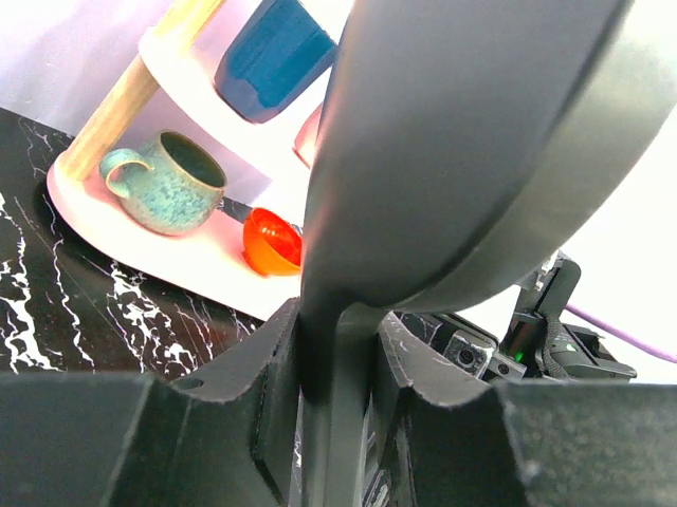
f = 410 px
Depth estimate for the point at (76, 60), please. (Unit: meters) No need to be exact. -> 0.45 m, roughly.
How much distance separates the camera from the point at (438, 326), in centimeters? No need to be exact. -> Around 23 cm.
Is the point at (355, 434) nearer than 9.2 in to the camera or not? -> Yep.
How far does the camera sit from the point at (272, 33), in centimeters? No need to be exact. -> 36 cm.
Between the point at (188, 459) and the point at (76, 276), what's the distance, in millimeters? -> 402 mm
